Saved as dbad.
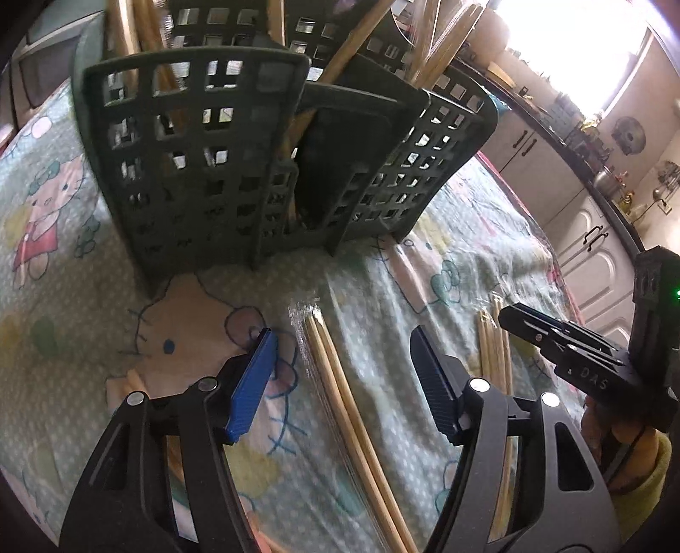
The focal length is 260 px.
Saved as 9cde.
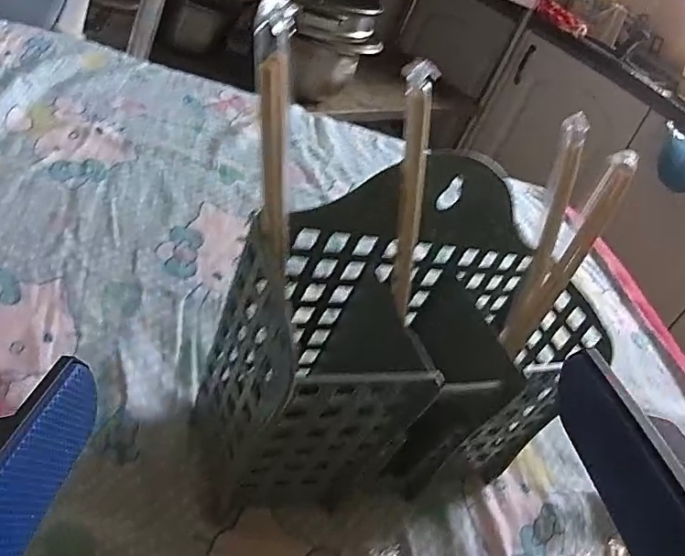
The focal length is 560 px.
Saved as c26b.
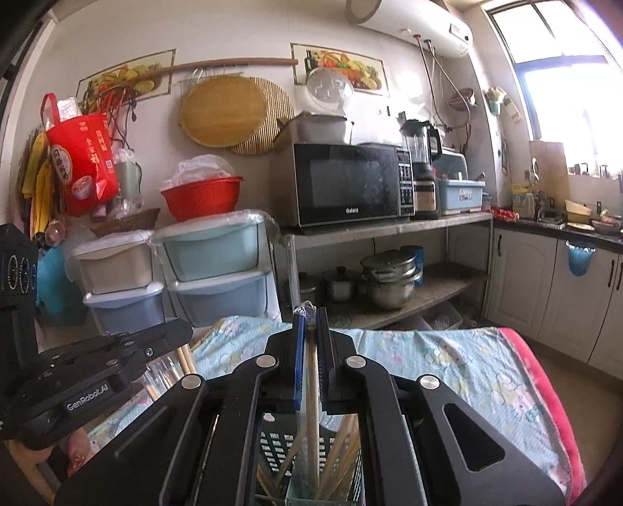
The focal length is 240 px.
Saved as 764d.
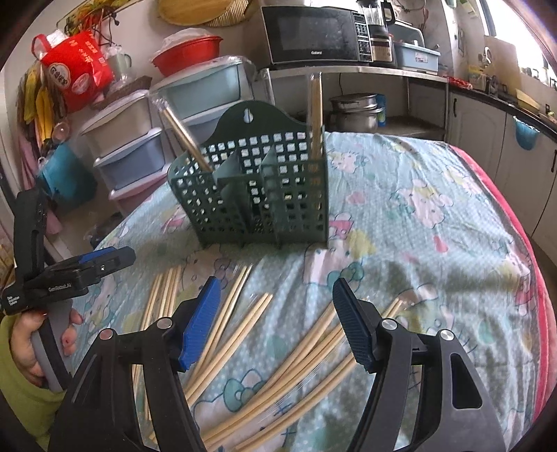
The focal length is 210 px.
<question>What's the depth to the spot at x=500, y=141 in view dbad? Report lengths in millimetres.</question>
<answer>1045</answer>
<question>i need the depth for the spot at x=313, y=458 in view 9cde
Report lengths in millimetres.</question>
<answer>228</answer>
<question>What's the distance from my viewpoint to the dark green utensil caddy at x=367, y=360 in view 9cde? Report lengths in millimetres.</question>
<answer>249</answer>
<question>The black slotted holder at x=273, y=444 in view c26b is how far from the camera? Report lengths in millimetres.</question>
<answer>190</answer>
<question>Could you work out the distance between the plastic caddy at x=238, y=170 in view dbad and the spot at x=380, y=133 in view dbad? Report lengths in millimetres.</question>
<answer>56</answer>
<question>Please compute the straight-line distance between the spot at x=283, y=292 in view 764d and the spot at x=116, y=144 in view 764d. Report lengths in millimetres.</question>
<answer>854</answer>
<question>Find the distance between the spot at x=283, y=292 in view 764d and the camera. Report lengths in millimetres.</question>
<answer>207</answer>
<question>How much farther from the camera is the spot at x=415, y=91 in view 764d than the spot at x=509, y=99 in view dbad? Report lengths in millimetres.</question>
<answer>169</answer>
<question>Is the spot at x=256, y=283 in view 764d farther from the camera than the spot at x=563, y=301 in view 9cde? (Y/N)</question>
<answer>N</answer>
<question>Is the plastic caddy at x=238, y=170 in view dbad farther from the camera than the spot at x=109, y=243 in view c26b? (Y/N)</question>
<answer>N</answer>
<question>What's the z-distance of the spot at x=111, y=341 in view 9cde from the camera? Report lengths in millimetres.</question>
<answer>285</answer>
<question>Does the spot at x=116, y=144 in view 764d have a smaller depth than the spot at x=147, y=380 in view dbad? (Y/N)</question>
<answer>N</answer>
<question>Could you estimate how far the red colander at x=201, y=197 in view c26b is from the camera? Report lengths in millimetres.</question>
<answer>640</answer>
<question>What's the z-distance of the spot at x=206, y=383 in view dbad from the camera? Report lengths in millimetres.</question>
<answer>73</answer>
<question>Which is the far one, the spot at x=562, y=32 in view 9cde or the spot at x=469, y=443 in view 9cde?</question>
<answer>spot at x=562, y=32 in view 9cde</answer>
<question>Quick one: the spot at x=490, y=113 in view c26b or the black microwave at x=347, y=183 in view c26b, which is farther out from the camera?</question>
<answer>spot at x=490, y=113 in view c26b</answer>
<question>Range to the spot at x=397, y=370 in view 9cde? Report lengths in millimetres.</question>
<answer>229</answer>
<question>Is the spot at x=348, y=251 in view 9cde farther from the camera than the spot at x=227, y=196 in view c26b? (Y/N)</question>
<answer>N</answer>
